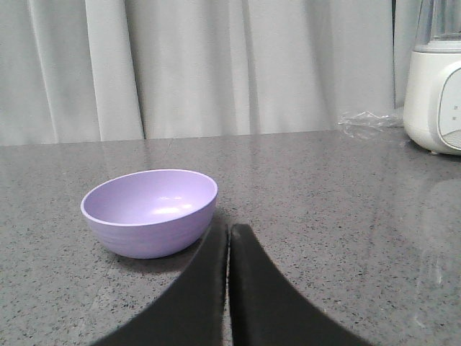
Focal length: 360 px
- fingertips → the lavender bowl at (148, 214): 12 in
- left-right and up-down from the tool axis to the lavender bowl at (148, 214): 4 in left, 5 in down
